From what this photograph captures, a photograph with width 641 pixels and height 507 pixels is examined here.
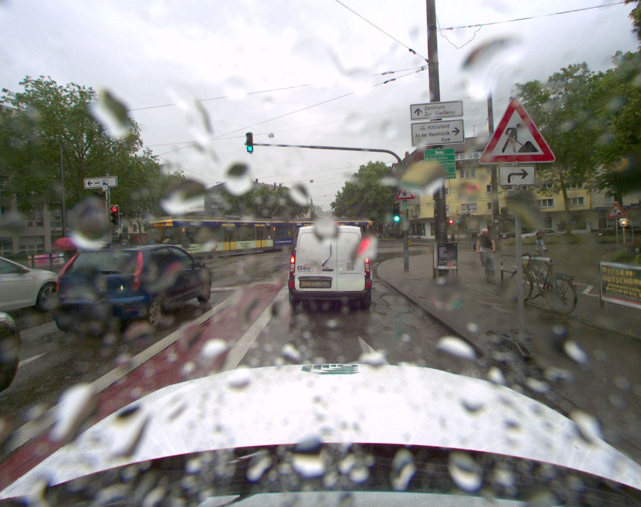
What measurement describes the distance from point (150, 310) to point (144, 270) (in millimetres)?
660

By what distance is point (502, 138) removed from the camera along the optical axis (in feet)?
12.3

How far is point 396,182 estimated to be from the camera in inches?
469

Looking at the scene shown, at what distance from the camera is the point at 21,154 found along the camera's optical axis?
126 feet

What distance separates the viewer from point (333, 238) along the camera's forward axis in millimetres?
6985

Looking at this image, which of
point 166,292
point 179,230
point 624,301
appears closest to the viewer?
point 624,301

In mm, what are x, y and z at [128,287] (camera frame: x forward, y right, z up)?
(5700, -3125, -539)

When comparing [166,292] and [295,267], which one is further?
[295,267]

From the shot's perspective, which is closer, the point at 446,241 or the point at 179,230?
the point at 446,241

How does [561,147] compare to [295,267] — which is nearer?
[295,267]

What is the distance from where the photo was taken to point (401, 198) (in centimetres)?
1465

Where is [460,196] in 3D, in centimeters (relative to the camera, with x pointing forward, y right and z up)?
(1127, 466, 189)

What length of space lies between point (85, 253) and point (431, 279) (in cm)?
994

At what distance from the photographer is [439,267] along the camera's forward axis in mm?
11571

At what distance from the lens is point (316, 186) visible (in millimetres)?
6896

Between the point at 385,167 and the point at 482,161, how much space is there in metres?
8.38

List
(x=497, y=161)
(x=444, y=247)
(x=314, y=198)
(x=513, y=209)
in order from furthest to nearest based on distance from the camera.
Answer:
(x=513, y=209)
(x=444, y=247)
(x=314, y=198)
(x=497, y=161)

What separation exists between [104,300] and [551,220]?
65258mm

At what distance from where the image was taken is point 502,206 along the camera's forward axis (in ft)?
174

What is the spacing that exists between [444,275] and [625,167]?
70.3ft

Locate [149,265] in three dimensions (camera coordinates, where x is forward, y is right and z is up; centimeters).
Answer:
(580, -284, -19)

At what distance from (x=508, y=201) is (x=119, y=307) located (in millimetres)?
57990

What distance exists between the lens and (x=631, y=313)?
6.99 meters
